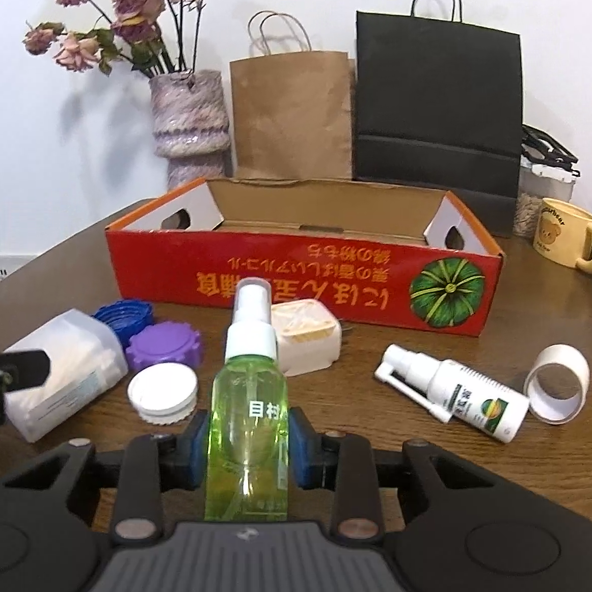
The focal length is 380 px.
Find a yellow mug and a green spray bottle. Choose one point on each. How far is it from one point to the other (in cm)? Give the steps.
Yellow mug: pixel (569, 241), depth ≈ 37.1 cm
Green spray bottle: pixel (248, 414), depth ≈ 12.9 cm
Offset across the image ≈ 46.5 cm
Depth offset = 37.1 - 12.9 = 24.2 cm
Total distance = √(offset across the image² + depth offset²) = √(46.5² + 24.2²) = 52.4 cm
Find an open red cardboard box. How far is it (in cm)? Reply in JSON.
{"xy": [299, 287], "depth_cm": 29.2}
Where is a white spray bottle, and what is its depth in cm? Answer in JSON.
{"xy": [462, 394], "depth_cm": 18.9}
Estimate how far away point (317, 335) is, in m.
0.235
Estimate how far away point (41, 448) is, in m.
0.201
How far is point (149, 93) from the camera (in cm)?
64.7
